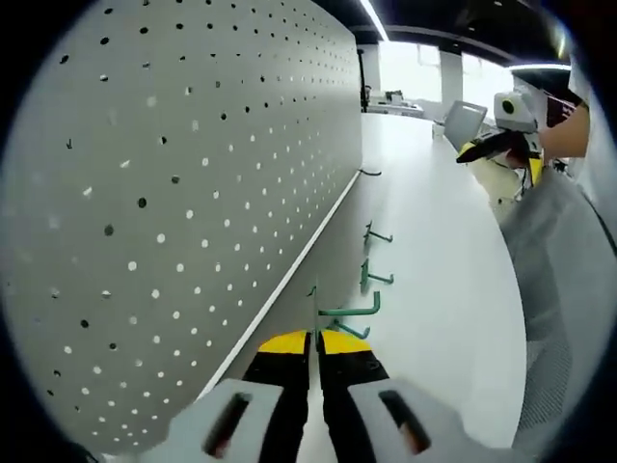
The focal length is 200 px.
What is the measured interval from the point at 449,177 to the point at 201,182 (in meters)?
0.59

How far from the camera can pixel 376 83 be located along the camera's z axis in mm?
3861

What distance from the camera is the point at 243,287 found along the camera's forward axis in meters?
0.18

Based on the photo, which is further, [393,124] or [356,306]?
[393,124]

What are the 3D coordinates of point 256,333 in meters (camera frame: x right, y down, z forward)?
(-0.061, 0.110, 0.206)

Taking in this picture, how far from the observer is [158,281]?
100 mm

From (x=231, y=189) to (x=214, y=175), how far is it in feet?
0.07

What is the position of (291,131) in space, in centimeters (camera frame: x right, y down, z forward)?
(-2.1, -11.2, 19.9)

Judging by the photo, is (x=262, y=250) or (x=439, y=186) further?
(x=439, y=186)

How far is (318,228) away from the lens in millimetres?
328

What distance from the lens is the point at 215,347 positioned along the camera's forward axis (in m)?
0.16

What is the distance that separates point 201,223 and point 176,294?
54 millimetres

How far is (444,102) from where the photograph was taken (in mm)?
3499

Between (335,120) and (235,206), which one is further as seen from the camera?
(335,120)

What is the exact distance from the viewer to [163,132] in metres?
0.08

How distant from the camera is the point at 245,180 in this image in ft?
0.52

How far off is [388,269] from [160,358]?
27.2cm

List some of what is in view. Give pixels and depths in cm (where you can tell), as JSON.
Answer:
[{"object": "green hook", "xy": [349, 312]}, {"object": "white table", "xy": [434, 280], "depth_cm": 23.3}, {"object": "grey perforated panel", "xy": [174, 193], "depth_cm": 10.2}]
